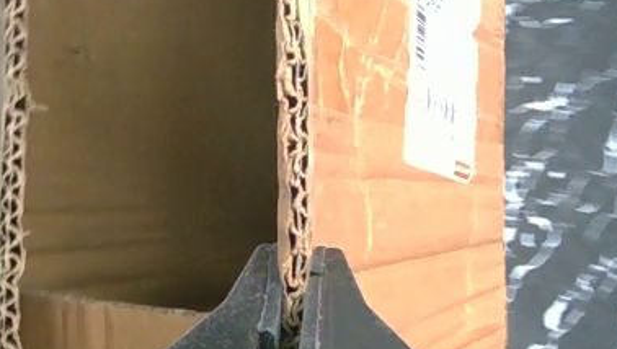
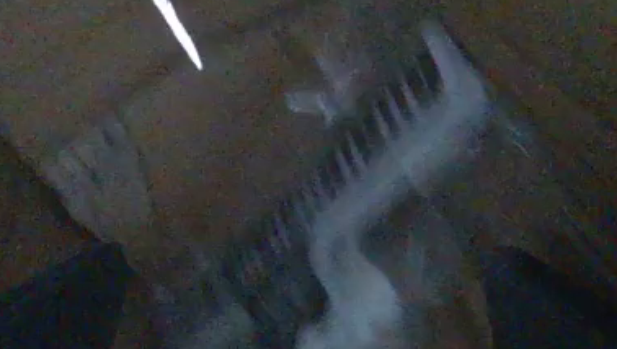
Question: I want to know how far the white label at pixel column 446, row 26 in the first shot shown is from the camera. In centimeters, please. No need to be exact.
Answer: 24 centimetres

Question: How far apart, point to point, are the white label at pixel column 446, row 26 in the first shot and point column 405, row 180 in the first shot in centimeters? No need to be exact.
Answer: 6 centimetres

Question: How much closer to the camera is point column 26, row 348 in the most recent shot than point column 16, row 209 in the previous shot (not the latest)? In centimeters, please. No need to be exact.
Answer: 8 centimetres

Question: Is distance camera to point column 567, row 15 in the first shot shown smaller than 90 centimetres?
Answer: Yes

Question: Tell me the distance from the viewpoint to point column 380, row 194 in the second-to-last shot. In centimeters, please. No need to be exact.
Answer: 19 centimetres

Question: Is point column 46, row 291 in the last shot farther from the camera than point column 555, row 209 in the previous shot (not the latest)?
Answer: No

